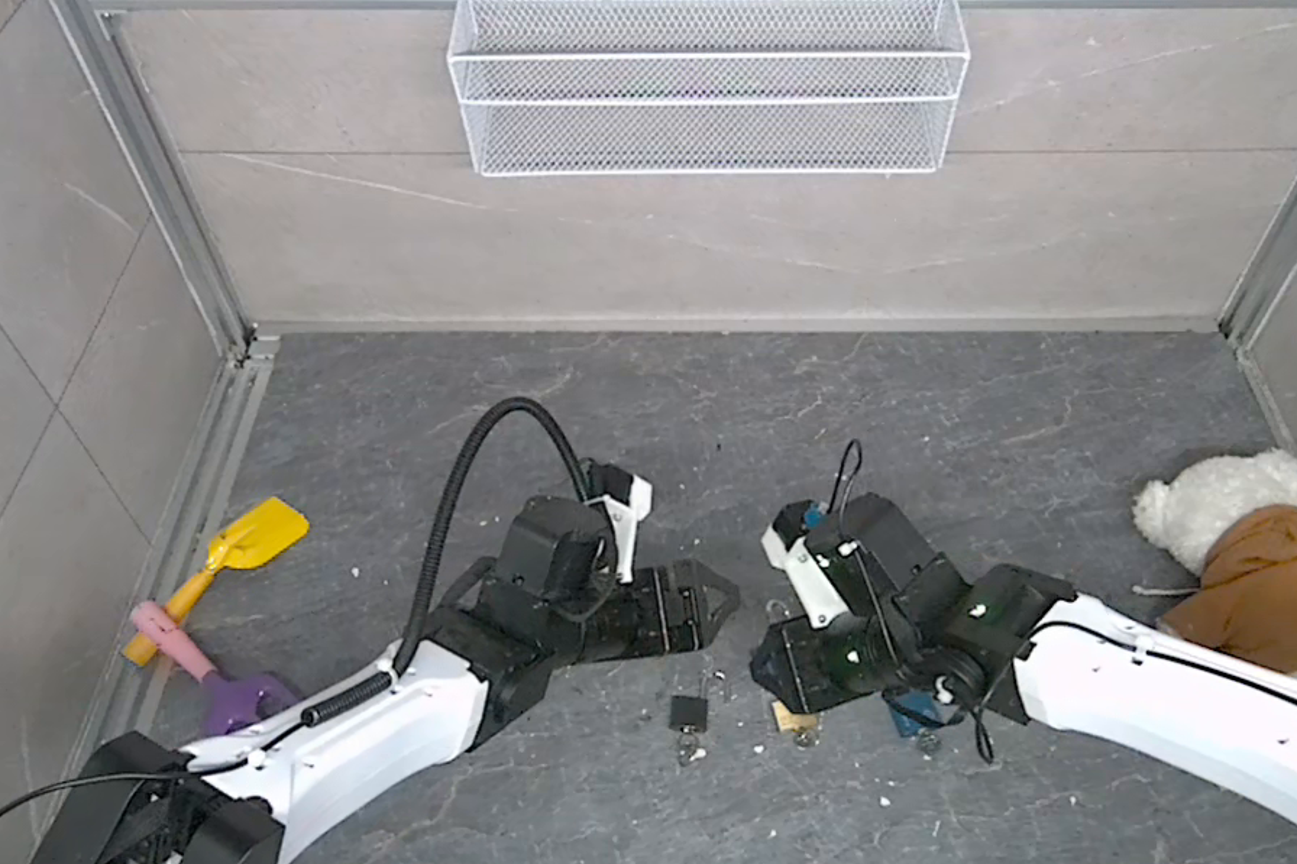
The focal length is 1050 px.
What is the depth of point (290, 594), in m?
1.013
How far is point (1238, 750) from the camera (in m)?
0.499
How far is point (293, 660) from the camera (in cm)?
96.7
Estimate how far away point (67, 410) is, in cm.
94.5
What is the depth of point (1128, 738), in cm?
55.7
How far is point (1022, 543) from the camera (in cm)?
105.0
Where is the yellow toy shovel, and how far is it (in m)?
(275, 524), 1.056 m
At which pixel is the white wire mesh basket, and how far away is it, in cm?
(540, 94), 95.6 cm
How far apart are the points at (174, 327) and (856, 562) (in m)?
0.860
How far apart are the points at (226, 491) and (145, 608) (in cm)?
17.0
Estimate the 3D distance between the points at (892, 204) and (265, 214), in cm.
67.8
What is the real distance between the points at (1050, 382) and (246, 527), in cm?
87.0
